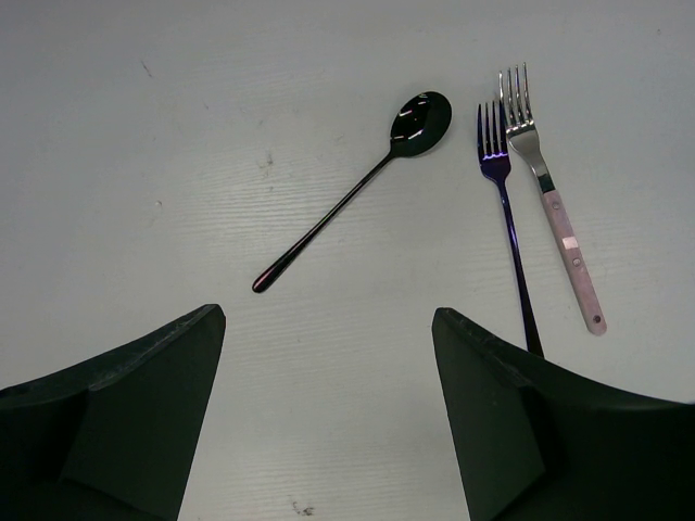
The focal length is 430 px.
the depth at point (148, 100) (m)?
Point (148, 100) is at a depth of 0.348 m.

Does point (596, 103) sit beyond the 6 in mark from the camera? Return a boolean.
True

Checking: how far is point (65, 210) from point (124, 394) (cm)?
Between point (65, 210) and point (124, 394), the distance is 32.6 cm.

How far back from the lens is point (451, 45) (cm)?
Looking through the camera, point (451, 45) is about 34.3 cm away.

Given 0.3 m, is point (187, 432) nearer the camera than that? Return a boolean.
True

